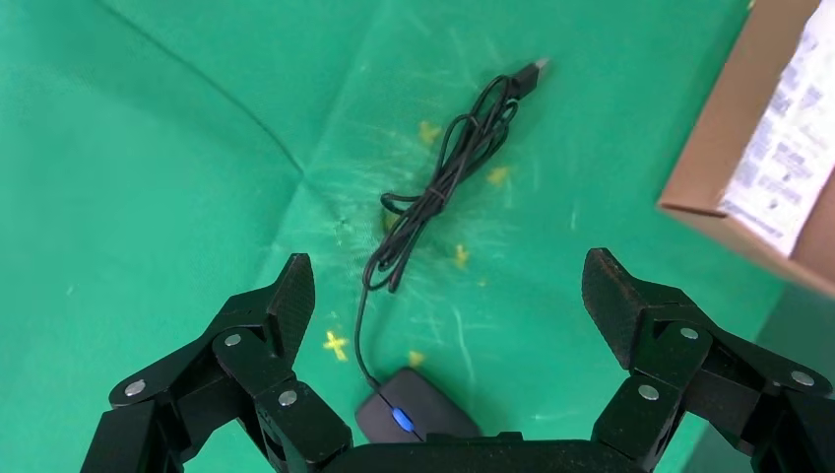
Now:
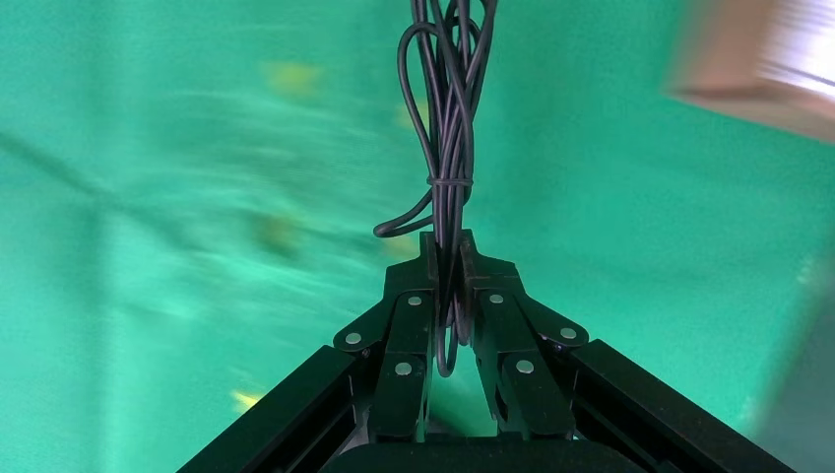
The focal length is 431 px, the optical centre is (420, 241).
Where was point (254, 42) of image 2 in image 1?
[416, 107]
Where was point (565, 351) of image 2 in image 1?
on the gripper
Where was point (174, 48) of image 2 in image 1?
[372, 99]
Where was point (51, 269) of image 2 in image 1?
[255, 209]
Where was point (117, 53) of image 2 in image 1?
[342, 94]
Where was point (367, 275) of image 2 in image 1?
[435, 269]
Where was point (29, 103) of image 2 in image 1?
[286, 110]
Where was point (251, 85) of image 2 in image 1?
[406, 130]
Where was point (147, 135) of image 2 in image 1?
[339, 144]
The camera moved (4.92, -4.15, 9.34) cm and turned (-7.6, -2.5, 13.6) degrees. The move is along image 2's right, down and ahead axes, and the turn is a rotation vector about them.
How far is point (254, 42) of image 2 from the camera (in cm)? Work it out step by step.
Same point in image 1: (416, 107)
Lens distortion: small
Without the rotation = (416, 107) rotated by (7.6, 2.5, -13.6) degrees = (395, 45)
Disparity in x = 395 - 254 = 141 px
Pixels from centre = 395 - 420 = -25 px
Depth = (focal length * move right - pixels from centre * move ahead) / disparity = (431 * 4.92 - (-25) * 9.34) / 141 = (2120.52 - (-233.5)) / 141 = 2354.02 / 141 = 16.7 cm
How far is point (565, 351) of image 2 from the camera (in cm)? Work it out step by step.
Same point in image 1: it moves with the camera, so can't triangulate
Depth by eye ~ 9.7 cm
